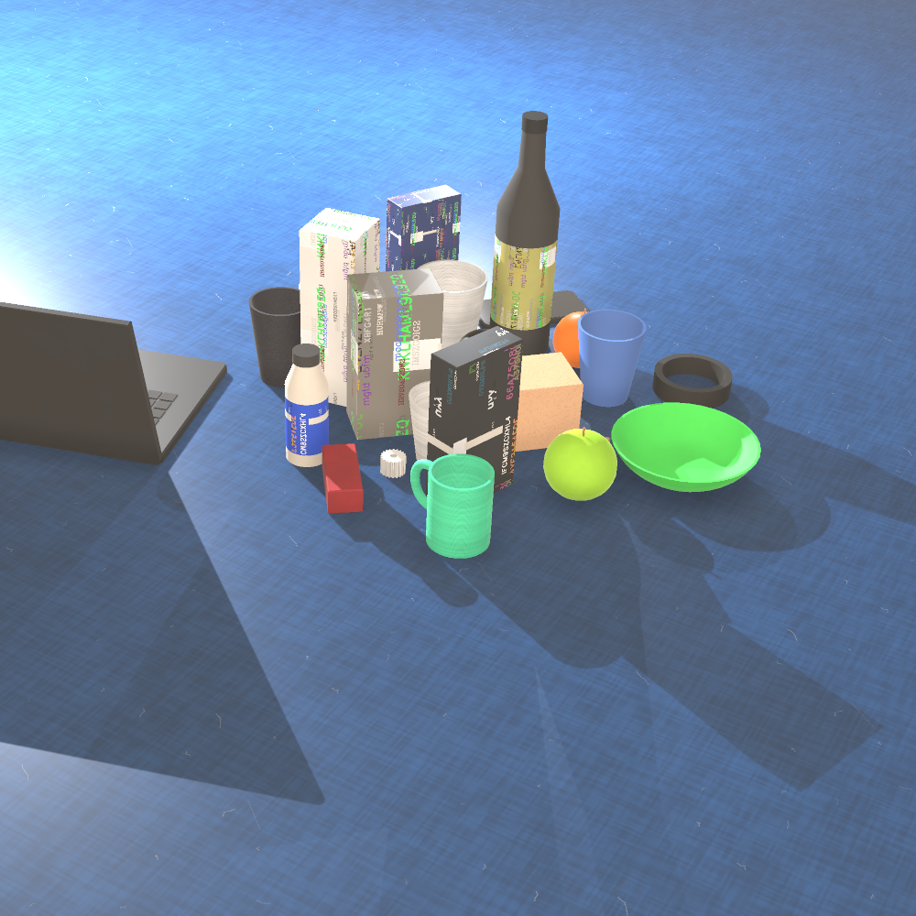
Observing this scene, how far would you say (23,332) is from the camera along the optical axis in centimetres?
158.7

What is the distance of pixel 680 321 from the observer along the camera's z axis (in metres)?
2.036

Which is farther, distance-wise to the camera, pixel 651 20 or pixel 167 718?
pixel 651 20

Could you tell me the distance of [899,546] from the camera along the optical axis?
5.351 ft

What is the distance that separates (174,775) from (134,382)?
1.526 feet

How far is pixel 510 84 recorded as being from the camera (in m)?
2.766

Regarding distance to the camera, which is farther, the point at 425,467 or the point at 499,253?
the point at 499,253

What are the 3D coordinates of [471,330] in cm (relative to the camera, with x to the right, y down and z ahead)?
(1.6, -15.7, 190.6)

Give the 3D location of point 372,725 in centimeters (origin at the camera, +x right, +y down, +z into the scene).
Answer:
(-7.5, 23.6, 136.8)

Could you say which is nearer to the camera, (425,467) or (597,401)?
(425,467)

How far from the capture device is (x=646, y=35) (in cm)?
303.5

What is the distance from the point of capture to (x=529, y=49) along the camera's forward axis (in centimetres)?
293.5

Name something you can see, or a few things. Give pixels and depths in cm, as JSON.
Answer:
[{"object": "box", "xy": [389, 346], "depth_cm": 170.3}, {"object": "mug", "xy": [456, 504], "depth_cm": 154.4}]

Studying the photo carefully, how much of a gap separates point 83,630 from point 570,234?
41.67 inches

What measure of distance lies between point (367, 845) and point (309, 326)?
0.709m

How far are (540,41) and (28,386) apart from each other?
163.0cm

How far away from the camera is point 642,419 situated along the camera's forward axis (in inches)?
69.66

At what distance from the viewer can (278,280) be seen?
208.3cm
